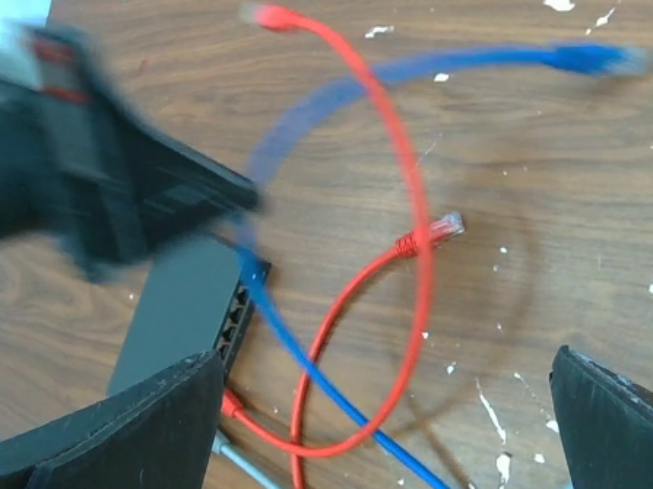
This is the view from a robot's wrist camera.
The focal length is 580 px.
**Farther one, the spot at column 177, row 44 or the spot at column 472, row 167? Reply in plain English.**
Between the spot at column 472, row 167 and the spot at column 177, row 44, the one that lies farther from the camera is the spot at column 177, row 44.

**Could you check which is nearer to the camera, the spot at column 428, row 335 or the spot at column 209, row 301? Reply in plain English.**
Between the spot at column 209, row 301 and the spot at column 428, row 335, the nearer to the camera turns out to be the spot at column 428, row 335.

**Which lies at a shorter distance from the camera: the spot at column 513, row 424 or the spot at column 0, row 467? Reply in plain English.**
Of the spot at column 513, row 424 and the spot at column 0, row 467, nearest the camera position is the spot at column 0, row 467.

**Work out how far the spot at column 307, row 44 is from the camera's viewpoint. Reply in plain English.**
Looking through the camera, the spot at column 307, row 44 is about 445 millimeters away.

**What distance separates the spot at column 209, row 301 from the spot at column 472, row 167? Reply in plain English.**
The 3D distance between the spot at column 209, row 301 and the spot at column 472, row 167 comes to 209 millimeters.

